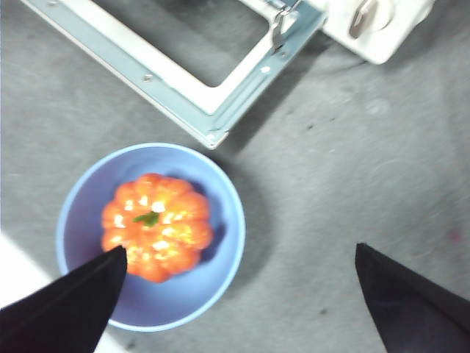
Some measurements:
From the fingertips, how would one move along the gripper's axes to arrive at the blue bowl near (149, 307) (cm)? Left: 7.0 cm, down: 11.3 cm and forward: 9.6 cm
Which way should I jog the tool to line it up with the orange pumpkin, left or right? Left
Along the approach direction, how far must the gripper still advance to reach the orange pumpkin (cm)? Approx. 10.8 cm
